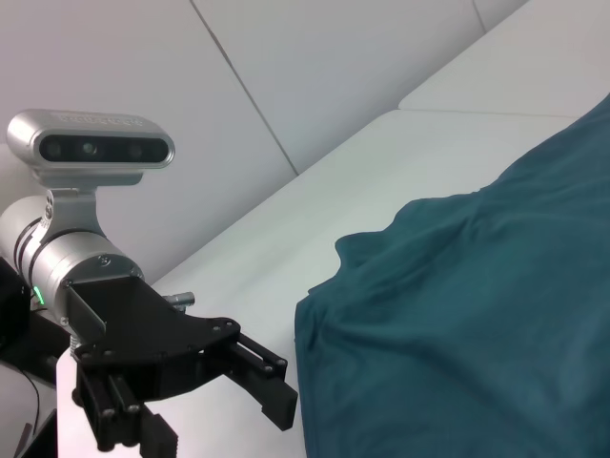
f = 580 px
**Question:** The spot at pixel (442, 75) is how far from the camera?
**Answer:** 0.856 meters

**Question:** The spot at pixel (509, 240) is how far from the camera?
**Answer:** 0.448 meters

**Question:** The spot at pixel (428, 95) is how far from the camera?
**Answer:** 0.822 meters

